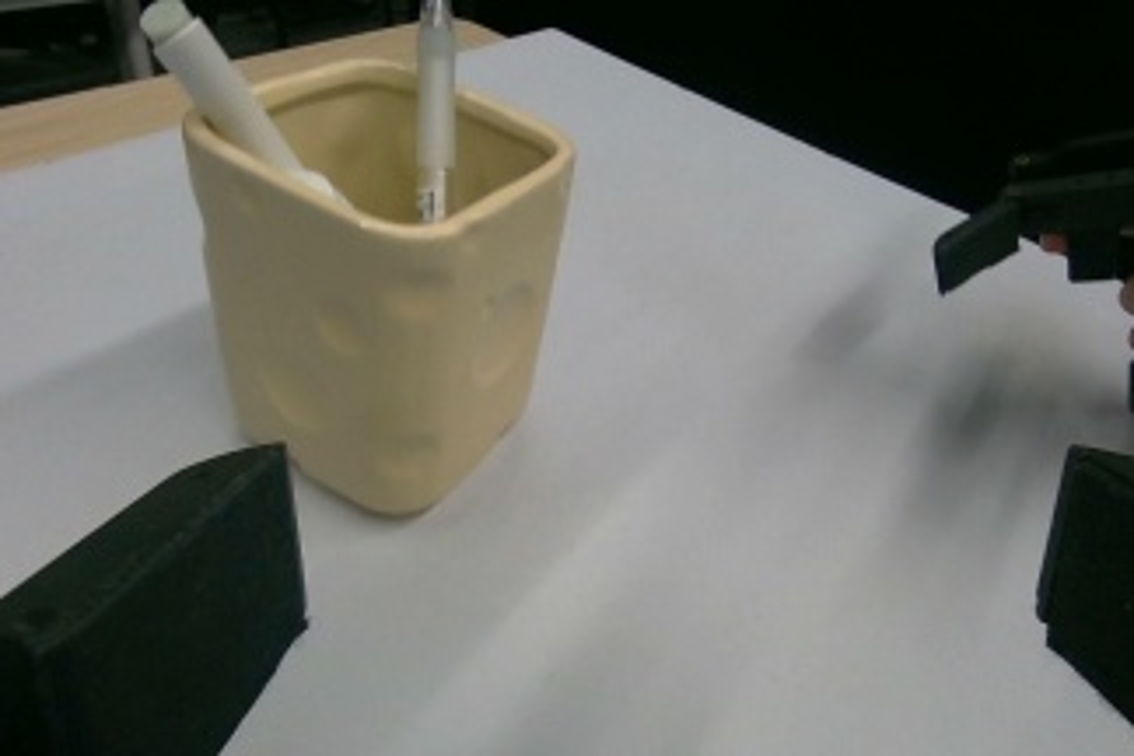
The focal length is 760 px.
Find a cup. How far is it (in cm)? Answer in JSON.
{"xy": [376, 292], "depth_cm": 18.1}
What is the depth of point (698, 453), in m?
0.303
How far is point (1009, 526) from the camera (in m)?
0.312
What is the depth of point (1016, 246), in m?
0.319
